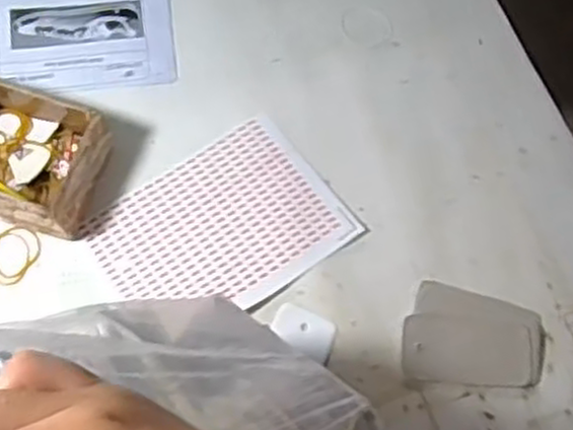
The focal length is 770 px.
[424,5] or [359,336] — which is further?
[424,5]

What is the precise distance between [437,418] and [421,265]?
12.8 cm

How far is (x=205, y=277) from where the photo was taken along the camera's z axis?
65.3 cm

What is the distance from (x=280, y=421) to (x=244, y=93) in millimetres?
430

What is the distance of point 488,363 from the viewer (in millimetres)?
630

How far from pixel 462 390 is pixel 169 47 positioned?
0.41 meters

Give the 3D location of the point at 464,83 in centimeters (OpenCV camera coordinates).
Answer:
(17.3, -12.7, 74.8)

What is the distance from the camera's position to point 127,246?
2.167 ft

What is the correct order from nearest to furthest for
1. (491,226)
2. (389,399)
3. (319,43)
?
1. (389,399)
2. (491,226)
3. (319,43)

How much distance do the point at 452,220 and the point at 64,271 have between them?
33.6 centimetres

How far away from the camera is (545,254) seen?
67.2 centimetres

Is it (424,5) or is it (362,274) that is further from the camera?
(424,5)

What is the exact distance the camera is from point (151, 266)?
2.144 ft

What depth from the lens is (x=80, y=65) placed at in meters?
0.73

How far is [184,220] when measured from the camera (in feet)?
2.21

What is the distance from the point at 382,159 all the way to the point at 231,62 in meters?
0.17

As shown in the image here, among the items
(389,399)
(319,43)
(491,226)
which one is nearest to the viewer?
(389,399)

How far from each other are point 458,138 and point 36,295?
40.0 cm

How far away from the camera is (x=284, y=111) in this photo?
721 mm

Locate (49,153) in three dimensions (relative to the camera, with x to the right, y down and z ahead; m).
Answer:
(-0.208, -0.054, 0.677)

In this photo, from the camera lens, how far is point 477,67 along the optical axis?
2.478 feet

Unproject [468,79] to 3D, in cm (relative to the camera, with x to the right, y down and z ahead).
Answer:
(17.6, -13.2, 75.1)

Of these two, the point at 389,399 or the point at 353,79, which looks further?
the point at 353,79
